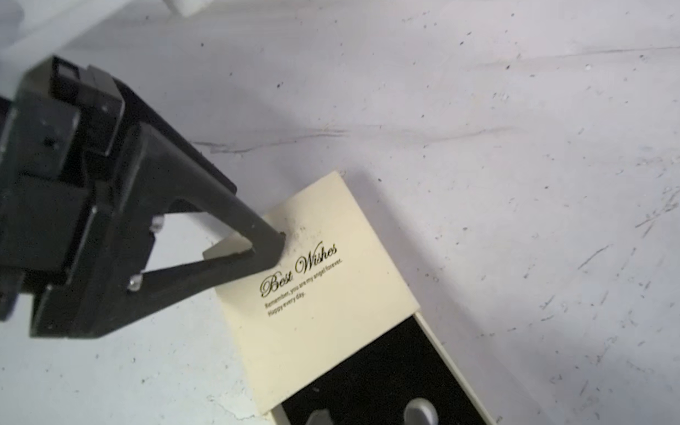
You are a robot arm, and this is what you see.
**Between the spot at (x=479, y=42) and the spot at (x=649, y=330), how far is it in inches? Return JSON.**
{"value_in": 7.5}

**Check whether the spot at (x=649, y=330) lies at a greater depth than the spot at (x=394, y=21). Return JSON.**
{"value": false}

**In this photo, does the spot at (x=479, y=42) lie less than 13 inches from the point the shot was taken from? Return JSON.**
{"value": true}

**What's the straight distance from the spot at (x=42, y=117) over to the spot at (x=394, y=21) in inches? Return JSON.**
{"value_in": 9.4}

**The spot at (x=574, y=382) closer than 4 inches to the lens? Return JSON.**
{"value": false}

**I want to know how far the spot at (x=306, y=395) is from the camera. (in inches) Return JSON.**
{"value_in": 6.6}

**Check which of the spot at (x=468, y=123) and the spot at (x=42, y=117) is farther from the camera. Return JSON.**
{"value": "spot at (x=468, y=123)"}

